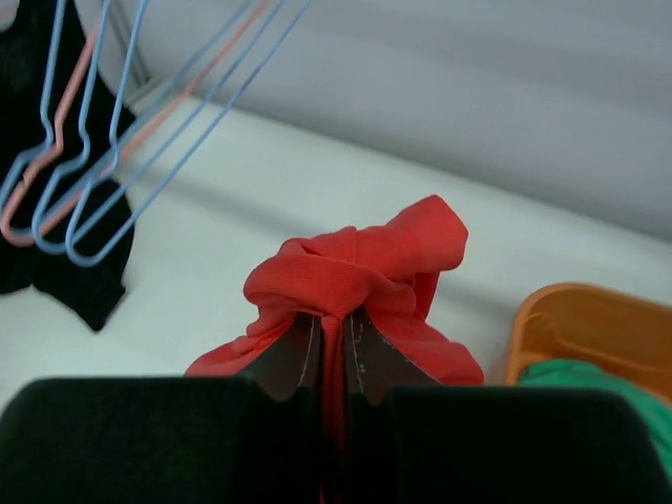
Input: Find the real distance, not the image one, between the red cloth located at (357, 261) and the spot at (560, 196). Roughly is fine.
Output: roughly 28 in
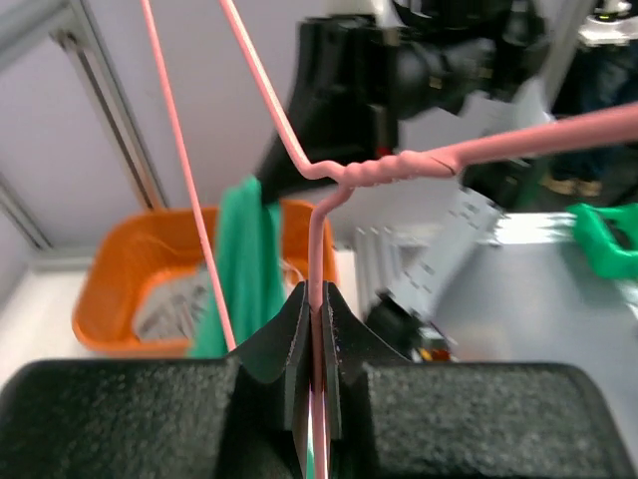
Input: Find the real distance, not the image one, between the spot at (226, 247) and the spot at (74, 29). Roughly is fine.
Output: roughly 18 in
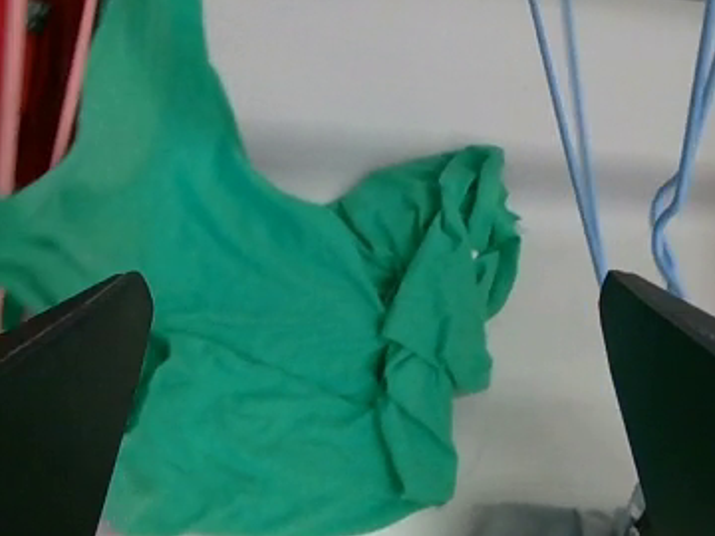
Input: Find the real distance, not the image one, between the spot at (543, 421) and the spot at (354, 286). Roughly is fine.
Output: roughly 7 in
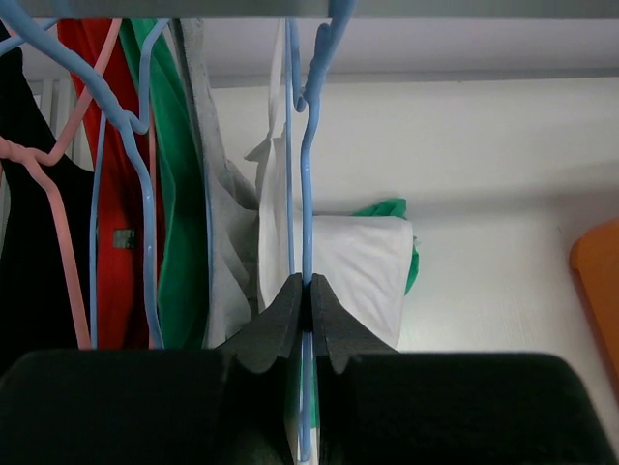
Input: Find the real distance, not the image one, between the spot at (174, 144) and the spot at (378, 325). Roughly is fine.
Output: roughly 13 in
